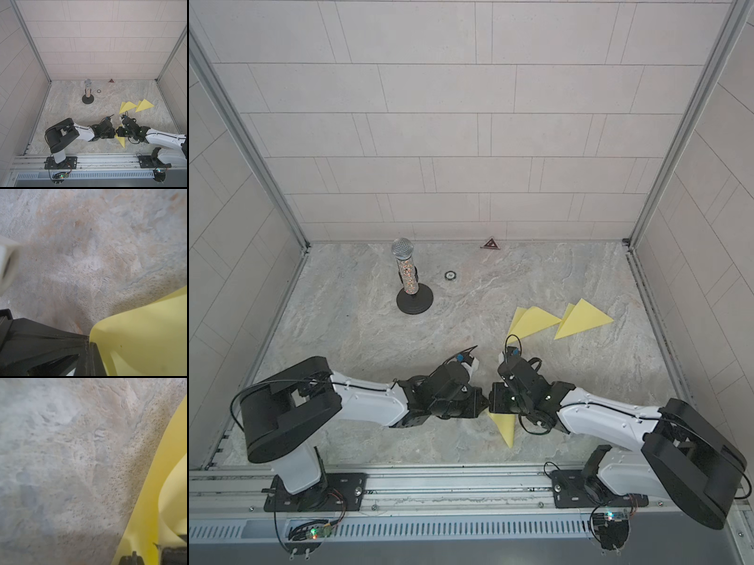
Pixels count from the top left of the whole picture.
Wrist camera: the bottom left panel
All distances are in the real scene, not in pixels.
Determine the distance from the spot at pixel <52, 468> to the spot at pixel <179, 378>. Answer: about 10.7 cm
Determine whether the spot at pixel <24, 522> or the spot at pixel <179, 378> is closer to the camera. Answer: the spot at pixel <24, 522>
Give me the depth of the spot at pixel <9, 508>. Answer: about 7.1 cm
